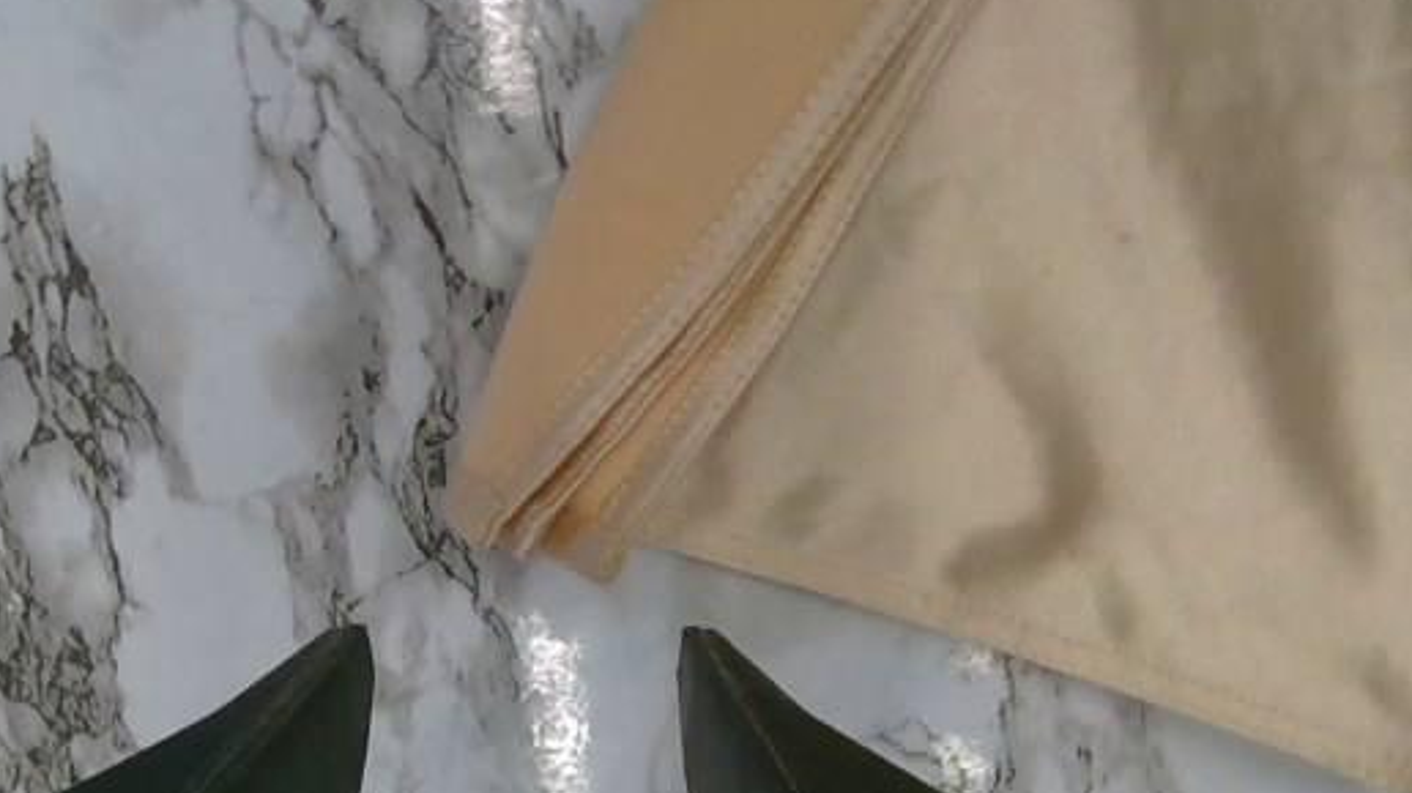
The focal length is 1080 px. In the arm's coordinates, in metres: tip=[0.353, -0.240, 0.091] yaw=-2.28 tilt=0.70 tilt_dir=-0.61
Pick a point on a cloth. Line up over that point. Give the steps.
Cloth: at (978, 293)
Spot straight below the gripper: (557, 555)
Offset right in the picture ≈ 0.080 m
Offset up in the picture ≈ 0.050 m
Picture right, in the arm's axes = (cos(yaw), sin(yaw)) = (cos(-2.28), sin(-2.28)) = (-0.651, -0.759)
Picture up, in the arm's axes = (-sin(yaw), cos(yaw)) = (0.759, -0.651)
Move = offset right × picture right + offset up × picture up = 0.080 × (-0.651, -0.759) + 0.050 × (0.759, -0.651) = (-0.014, -0.093) m
Target = tip + move = (0.353, -0.240) + (-0.014, -0.093) = (0.339, -0.333) m
Distance to move = √((-0.014)² + (-0.093)²) = 0.094 m
Lined up already (within 0.02 m)? 0.094 ≥ 0.02, so no
